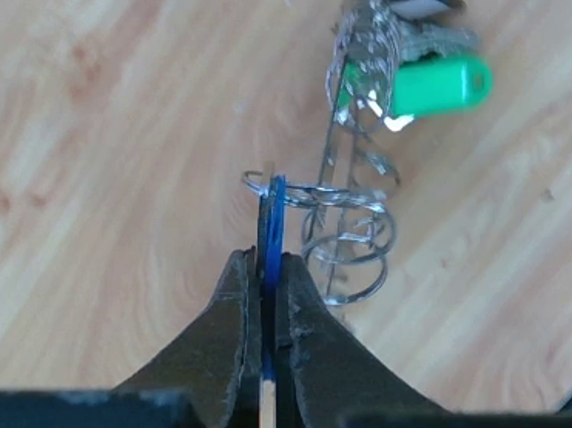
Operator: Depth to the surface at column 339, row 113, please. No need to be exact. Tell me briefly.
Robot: The range from the camera to the surface at column 339, row 113 is 30 centimeters.
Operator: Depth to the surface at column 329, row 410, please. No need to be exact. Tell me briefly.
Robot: The range from the camera to the surface at column 329, row 410 is 7 centimeters.
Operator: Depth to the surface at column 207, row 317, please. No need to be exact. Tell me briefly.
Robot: The range from the camera to the surface at column 207, row 317 is 10 centimeters.
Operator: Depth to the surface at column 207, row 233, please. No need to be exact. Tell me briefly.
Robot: The range from the camera to the surface at column 207, row 233 is 32 centimeters.
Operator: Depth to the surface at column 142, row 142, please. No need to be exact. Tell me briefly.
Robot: The range from the camera to the surface at column 142, row 142 is 32 centimeters.
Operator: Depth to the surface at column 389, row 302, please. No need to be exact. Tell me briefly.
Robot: The range from the camera to the surface at column 389, row 302 is 31 centimeters.
